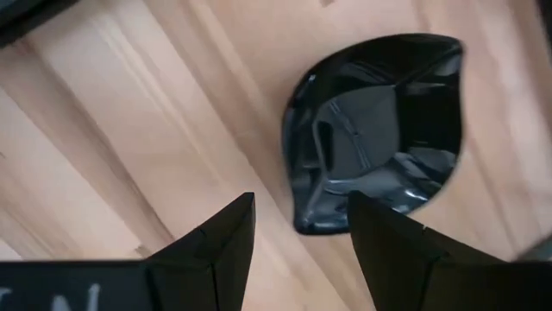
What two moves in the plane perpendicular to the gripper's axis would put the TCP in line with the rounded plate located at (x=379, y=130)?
3.2 cm right, 2.7 cm up.

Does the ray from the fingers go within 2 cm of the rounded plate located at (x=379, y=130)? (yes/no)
No.

